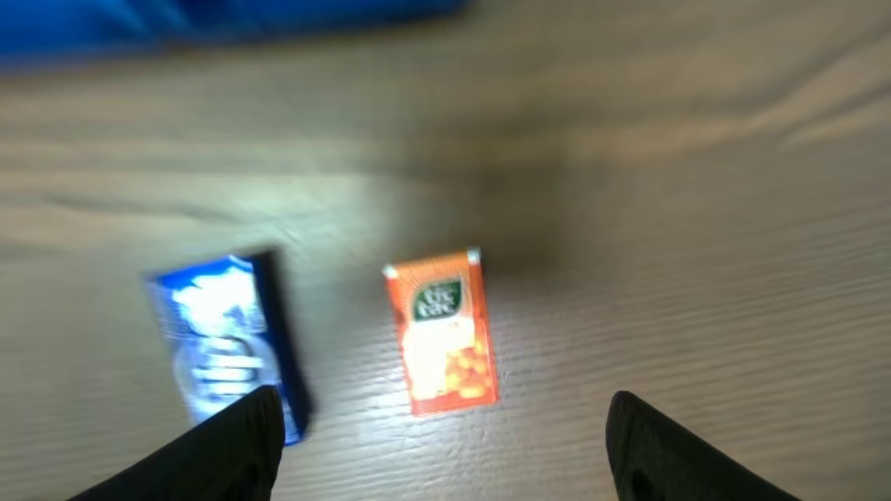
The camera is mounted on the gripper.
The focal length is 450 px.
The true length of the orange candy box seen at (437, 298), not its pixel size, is seven centimetres.
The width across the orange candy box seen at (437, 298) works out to four centimetres.
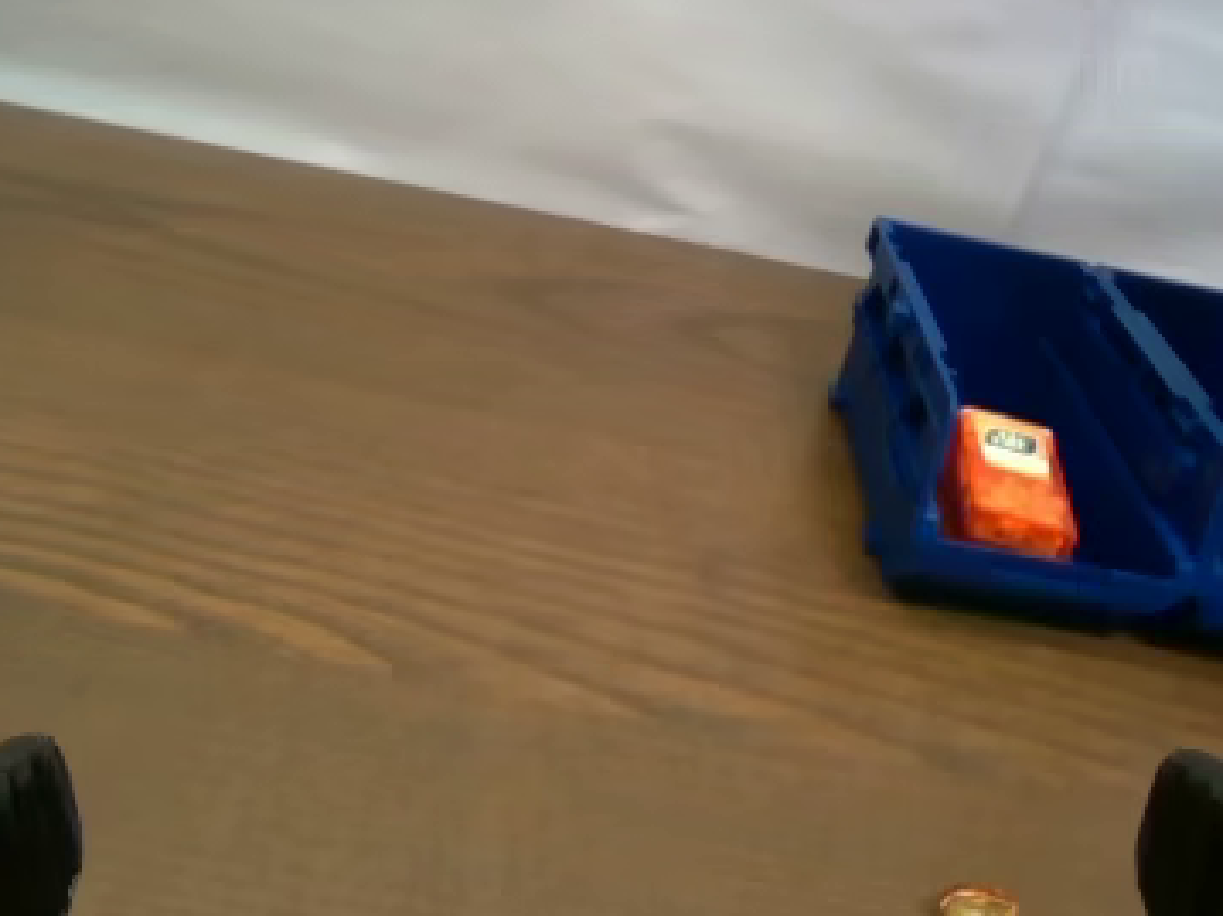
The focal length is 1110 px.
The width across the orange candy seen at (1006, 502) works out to four centimetres.
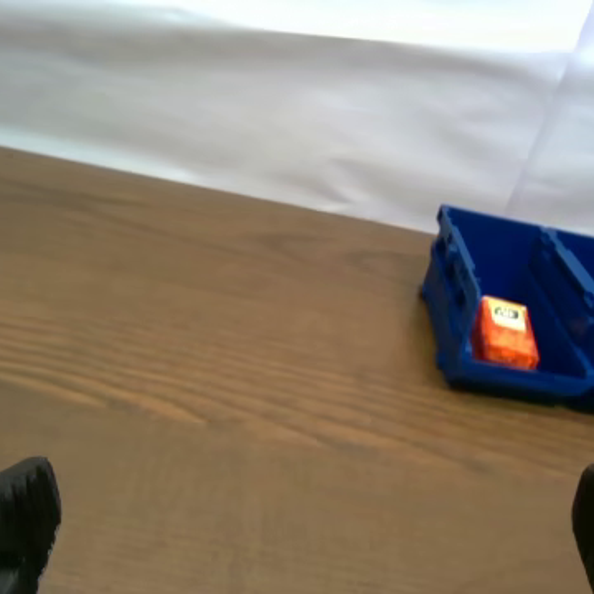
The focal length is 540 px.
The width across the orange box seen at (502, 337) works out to four centimetres.
